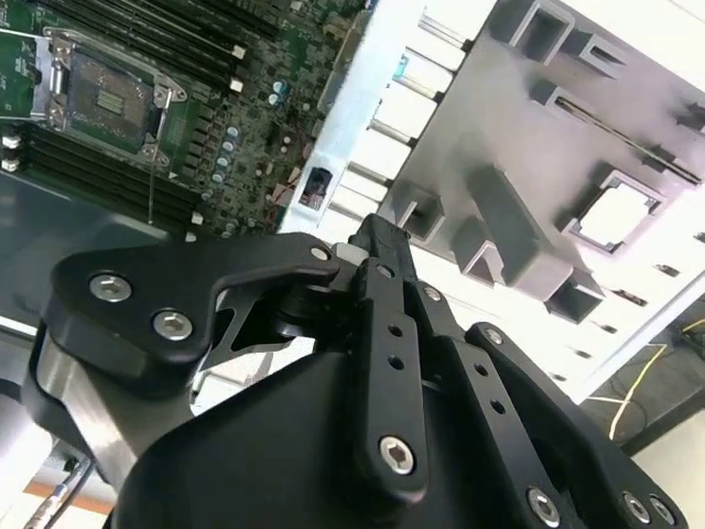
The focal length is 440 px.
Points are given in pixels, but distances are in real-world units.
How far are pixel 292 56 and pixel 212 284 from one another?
10.52 inches

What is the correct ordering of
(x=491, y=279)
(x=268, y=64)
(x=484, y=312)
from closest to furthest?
(x=268, y=64)
(x=491, y=279)
(x=484, y=312)

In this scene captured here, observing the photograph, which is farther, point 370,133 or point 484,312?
point 484,312

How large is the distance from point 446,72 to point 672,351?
1580 millimetres

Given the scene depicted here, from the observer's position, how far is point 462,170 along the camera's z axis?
14.01 inches

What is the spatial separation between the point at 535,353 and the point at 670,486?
1.76m

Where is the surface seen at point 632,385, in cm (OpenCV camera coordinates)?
(104.4, 45.5, 159.6)

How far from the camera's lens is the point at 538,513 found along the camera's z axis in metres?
0.06

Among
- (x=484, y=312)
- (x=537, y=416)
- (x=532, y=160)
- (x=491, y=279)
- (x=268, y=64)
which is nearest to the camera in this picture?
(x=537, y=416)

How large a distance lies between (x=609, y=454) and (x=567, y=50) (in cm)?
29.8

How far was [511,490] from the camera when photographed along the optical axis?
0.07m

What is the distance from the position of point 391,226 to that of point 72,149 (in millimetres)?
306

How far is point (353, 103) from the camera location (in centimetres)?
17.4

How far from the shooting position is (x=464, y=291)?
42.6 cm

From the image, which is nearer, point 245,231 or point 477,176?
point 477,176

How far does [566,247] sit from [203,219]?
319mm

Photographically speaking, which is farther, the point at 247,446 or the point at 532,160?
the point at 532,160

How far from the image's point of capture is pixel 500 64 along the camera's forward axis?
0.31 metres

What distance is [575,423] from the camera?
3.71 inches

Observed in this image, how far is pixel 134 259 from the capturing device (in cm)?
8.0

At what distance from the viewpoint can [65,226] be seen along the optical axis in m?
0.35

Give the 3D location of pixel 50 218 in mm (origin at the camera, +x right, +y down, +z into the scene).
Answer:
(-242, -35, 348)

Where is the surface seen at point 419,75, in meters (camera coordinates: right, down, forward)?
(0.051, -0.140, 0.325)
